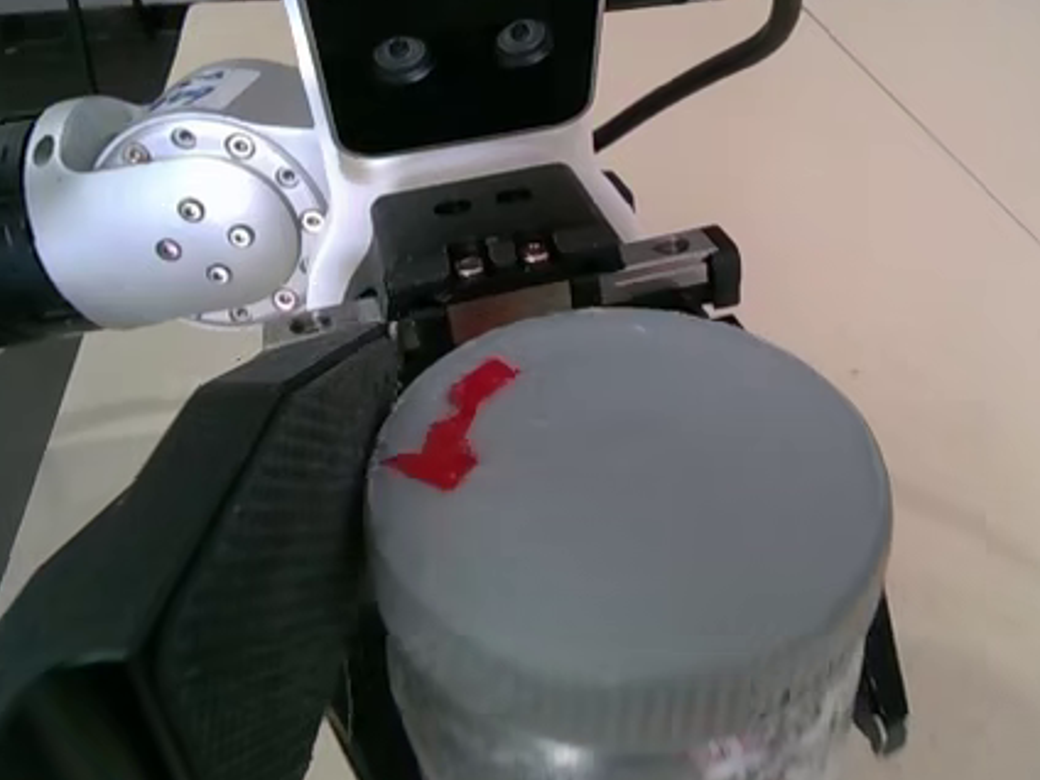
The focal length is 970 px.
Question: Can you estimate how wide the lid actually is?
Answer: 4.4 centimeters.

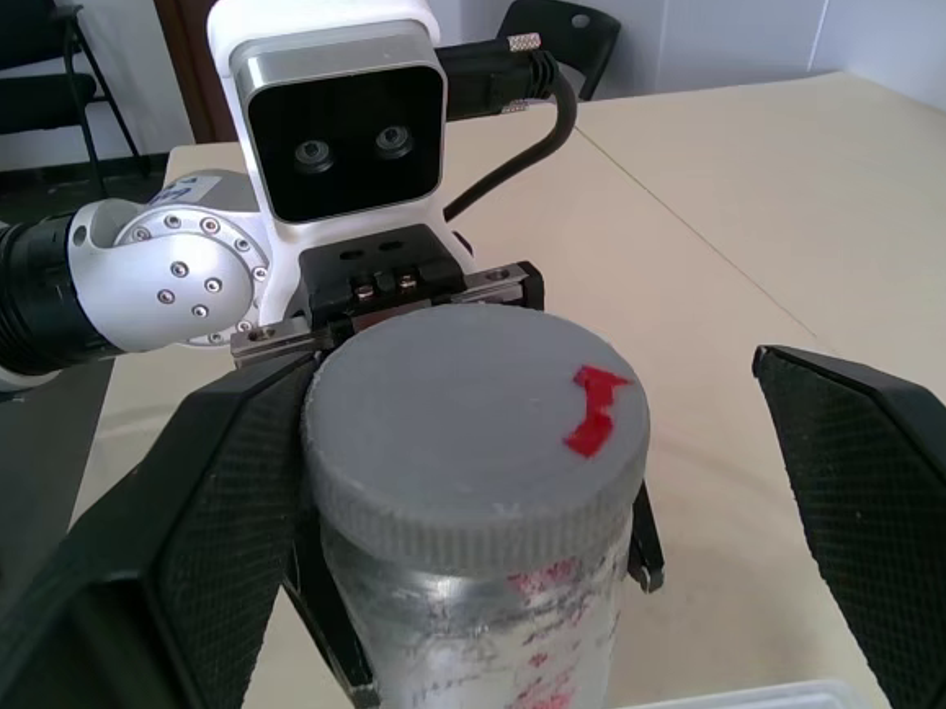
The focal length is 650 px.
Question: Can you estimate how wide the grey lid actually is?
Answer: 4.3 centimeters.

